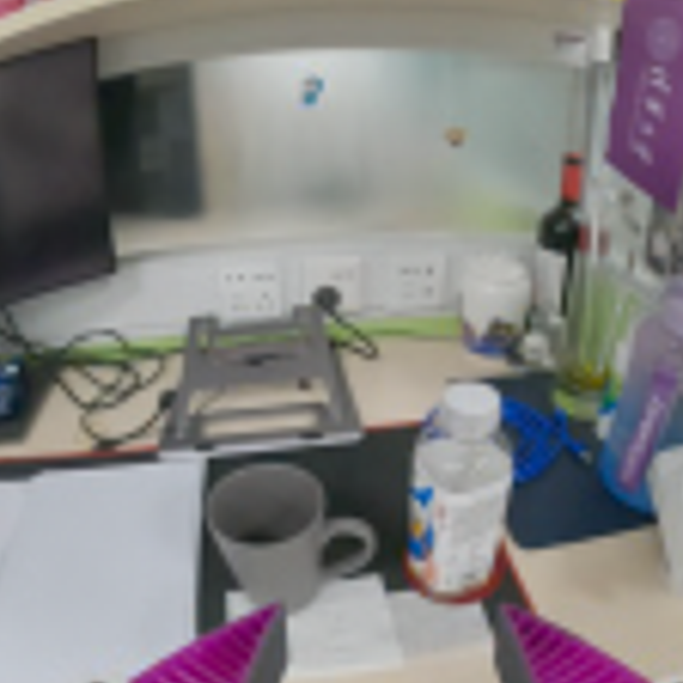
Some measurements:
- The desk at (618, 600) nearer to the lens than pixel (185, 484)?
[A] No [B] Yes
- [B]
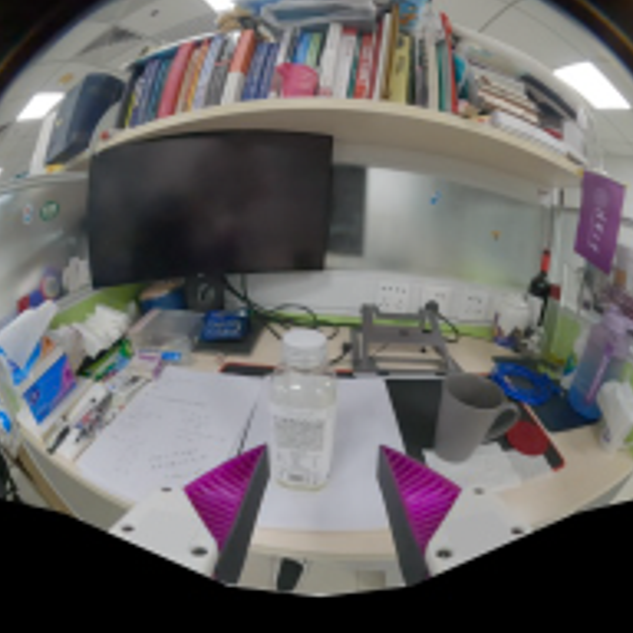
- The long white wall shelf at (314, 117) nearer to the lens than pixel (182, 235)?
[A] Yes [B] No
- [A]
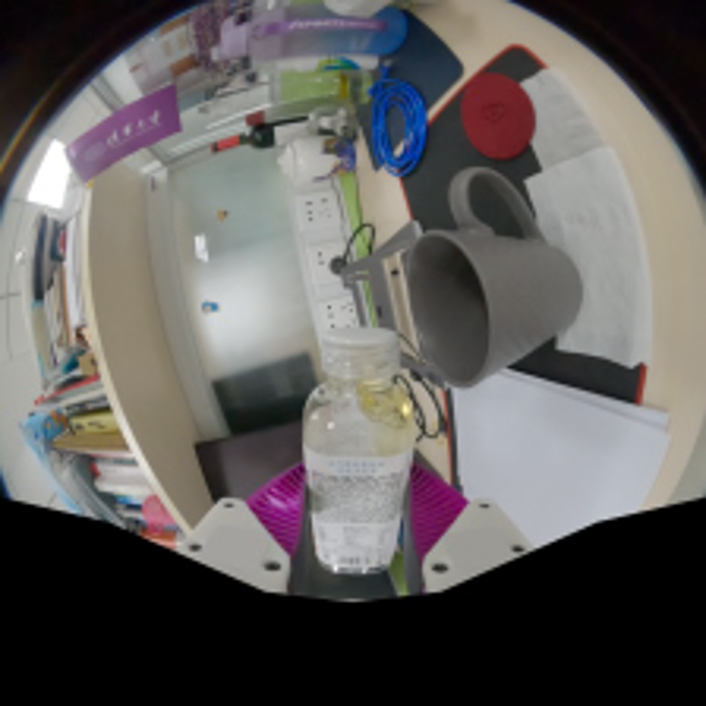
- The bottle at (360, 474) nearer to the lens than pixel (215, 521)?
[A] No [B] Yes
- [A]
